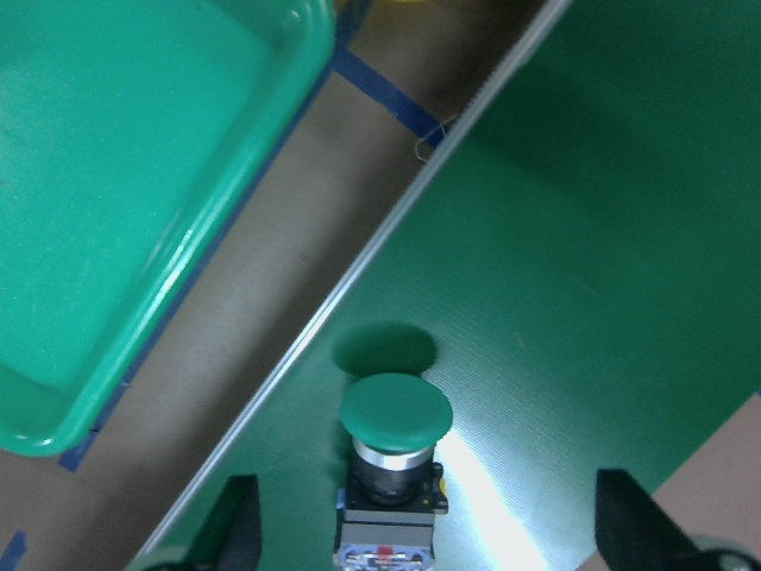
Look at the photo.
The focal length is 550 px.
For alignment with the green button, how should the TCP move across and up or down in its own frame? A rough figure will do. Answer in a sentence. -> Move 1 centimetre left and 1 centimetre up to align with the green button.
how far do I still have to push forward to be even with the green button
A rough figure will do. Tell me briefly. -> That'd be 3 centimetres.
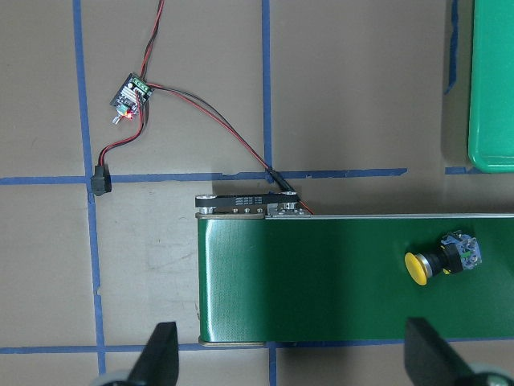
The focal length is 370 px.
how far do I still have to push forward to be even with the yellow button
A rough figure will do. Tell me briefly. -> That'd be 27 centimetres.
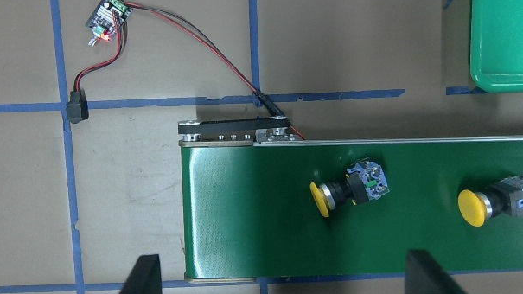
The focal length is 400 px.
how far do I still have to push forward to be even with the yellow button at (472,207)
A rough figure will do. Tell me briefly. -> That'd be 26 centimetres.
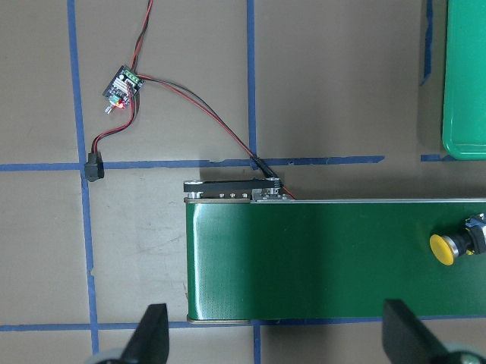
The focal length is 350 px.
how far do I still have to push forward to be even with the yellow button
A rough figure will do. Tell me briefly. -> That'd be 26 centimetres.
